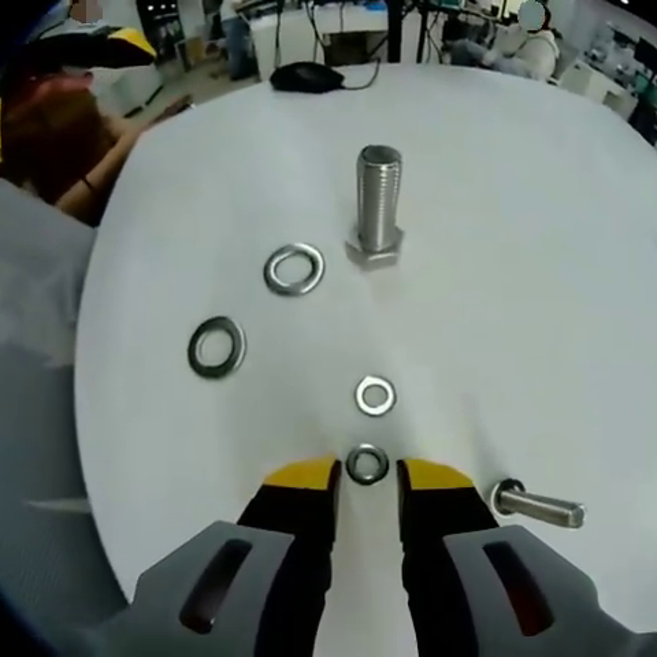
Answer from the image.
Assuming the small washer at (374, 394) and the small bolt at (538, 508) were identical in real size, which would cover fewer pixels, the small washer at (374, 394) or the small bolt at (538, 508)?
the small washer
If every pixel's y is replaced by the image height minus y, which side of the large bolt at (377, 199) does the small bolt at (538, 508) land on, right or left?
right
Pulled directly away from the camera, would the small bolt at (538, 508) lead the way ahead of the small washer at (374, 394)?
no
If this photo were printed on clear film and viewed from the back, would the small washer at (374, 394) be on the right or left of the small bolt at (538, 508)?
right
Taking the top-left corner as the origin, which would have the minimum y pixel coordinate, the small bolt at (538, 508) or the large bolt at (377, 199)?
the large bolt
